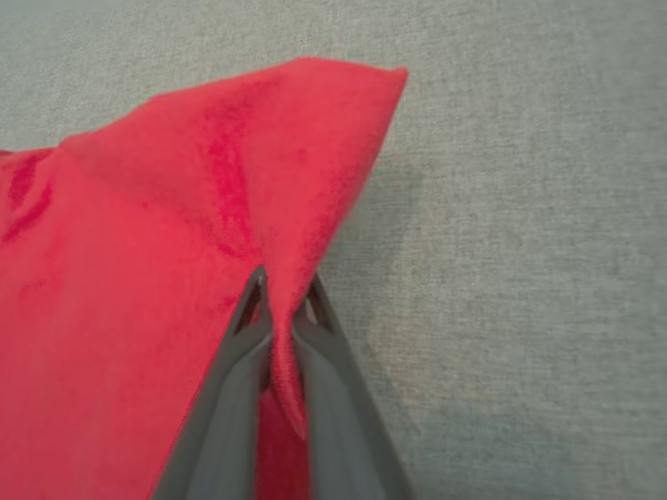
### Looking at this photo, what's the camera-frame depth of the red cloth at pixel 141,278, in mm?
Close to 137 mm.

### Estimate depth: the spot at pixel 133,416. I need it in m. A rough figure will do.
Approximately 0.12 m.

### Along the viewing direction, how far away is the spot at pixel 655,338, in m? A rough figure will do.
Roughly 0.13 m from the viewpoint.

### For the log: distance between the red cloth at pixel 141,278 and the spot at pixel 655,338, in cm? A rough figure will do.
Estimated: 16 cm.

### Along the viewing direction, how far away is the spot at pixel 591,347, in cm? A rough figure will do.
13 cm.

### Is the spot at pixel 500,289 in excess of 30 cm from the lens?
no

